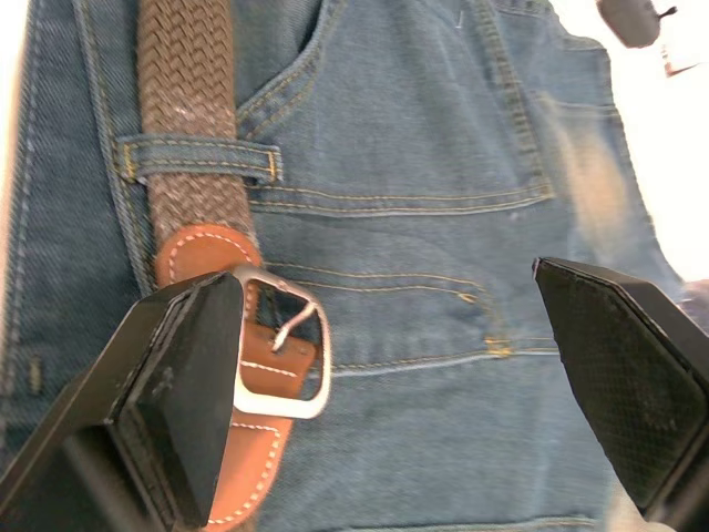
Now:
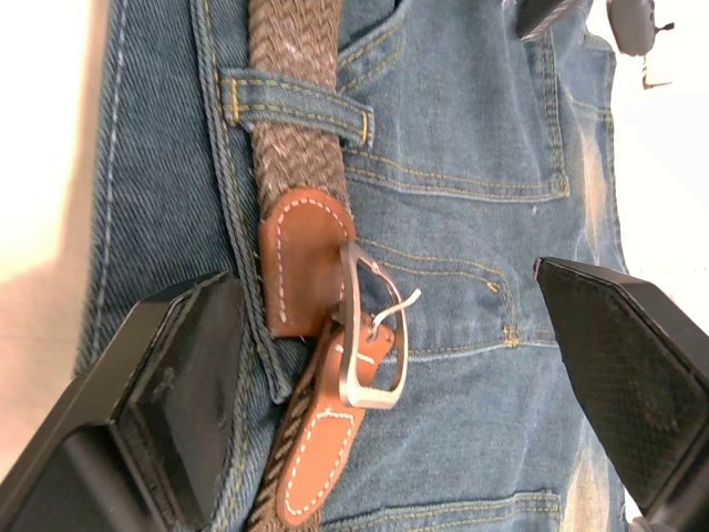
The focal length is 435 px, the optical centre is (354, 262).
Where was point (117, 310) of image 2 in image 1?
[30, 343]
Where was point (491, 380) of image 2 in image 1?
[475, 393]
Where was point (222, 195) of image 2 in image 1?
[125, 240]
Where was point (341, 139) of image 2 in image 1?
[246, 177]
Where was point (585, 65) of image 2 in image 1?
[574, 67]
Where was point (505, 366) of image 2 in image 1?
[495, 378]
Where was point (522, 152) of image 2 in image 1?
[489, 162]
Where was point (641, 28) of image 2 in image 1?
[638, 19]
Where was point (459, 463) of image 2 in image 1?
[443, 483]
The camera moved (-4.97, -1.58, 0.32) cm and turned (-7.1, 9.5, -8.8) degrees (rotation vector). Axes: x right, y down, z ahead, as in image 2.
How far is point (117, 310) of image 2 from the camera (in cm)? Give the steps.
In image 1: (30, 343)
Lens distortion: small
Without the rotation = (30, 343) rotated by (7.1, -9.5, 8.8) degrees = (-101, 233)
Shift in x = -101 - 117 = -218 px
Pixels from centre = -101 - 354 = -455 px
Depth = (focal length * move right - pixels from centre * move ahead) / shift = (435 * (-4.97) - (-455) * 0.32) / (-218) = (-2161.95 - (-145.6)) / (-218) = -2016.35 / (-218) = 9.2 cm
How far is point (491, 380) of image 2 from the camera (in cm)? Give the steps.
In image 1: (475, 393)
Lens distortion: small
Without the rotation = (475, 393) rotated by (7.1, -9.5, 8.8) degrees = (382, 344)
Shift in x = 382 - 491 = -109 px
Pixels from centre = 382 - 354 = 28 px
Depth = (focal length * move right - pixels from centre * move ahead) / shift = (435 * (-4.97) - 28 * 0.32) / (-109) = (-2161.95 - 8.96) / (-109) = -2170.91 / (-109) = 19.9 cm
